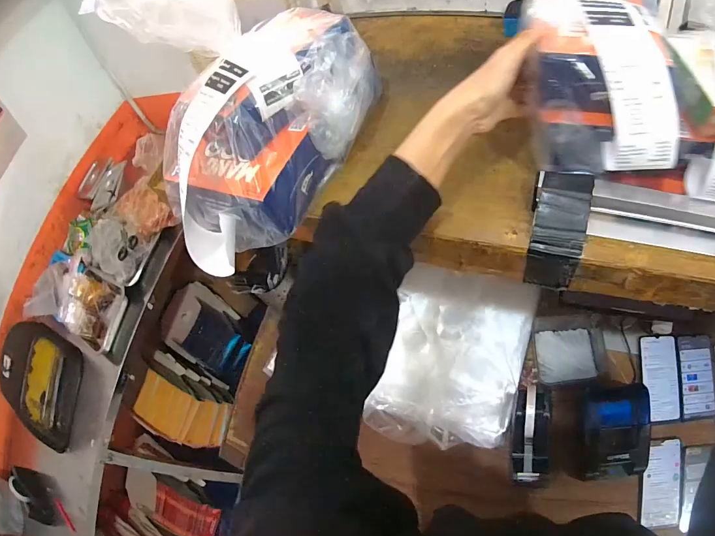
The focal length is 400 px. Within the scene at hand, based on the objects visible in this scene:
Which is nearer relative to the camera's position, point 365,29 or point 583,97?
point 583,97

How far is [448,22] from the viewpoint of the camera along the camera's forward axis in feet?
1.72

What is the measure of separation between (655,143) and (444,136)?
0.546 feet

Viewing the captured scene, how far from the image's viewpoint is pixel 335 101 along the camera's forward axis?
37.5 centimetres

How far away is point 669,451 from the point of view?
1.558 ft

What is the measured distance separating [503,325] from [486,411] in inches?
5.93

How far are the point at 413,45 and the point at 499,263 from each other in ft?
1.20

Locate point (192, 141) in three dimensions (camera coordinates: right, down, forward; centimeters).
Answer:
(-15.8, -10.9, 33.7)

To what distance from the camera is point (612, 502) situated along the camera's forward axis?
0.48m

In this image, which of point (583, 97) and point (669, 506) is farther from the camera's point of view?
point (669, 506)

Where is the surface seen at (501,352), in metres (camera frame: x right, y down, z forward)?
(0.233, 0.143, 0.626)

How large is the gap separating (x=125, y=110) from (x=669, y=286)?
1.78 metres

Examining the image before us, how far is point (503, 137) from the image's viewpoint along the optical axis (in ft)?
1.25

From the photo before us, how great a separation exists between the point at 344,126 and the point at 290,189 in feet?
0.28

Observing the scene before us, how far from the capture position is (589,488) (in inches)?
19.50

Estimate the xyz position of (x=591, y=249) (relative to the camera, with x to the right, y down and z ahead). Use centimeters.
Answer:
(19.2, -1.4, 29.2)

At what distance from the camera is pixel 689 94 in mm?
222

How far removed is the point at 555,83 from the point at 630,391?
48.3 cm

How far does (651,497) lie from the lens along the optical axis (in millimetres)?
455

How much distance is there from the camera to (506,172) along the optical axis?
35.9 cm
